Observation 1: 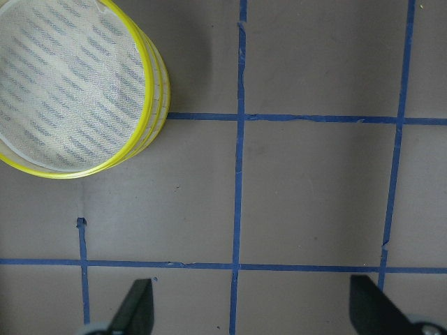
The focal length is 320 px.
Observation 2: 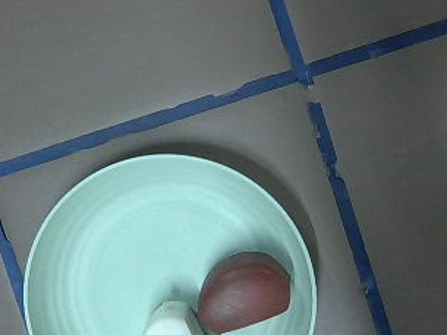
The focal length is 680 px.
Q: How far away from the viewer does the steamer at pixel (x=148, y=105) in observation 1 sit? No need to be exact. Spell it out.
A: Thirty-six centimetres.
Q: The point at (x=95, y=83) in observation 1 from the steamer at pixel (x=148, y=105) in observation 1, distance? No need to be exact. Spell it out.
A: Nine centimetres.
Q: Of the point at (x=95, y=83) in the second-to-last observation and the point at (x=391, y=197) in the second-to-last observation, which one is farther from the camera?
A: The point at (x=391, y=197) in the second-to-last observation.
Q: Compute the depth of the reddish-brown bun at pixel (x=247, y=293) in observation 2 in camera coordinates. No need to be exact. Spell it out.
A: Forty-five centimetres.
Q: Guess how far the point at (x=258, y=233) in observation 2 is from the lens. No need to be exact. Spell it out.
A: Forty-eight centimetres.
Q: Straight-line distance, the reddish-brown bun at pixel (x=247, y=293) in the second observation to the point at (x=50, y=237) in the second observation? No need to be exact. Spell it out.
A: Fourteen centimetres.
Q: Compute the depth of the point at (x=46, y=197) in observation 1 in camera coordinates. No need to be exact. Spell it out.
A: Fifty-one centimetres.
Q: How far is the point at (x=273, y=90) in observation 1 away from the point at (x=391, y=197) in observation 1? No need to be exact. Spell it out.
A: Twenty-five centimetres.
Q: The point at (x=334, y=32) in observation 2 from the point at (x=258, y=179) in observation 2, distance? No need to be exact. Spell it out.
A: Twelve centimetres.
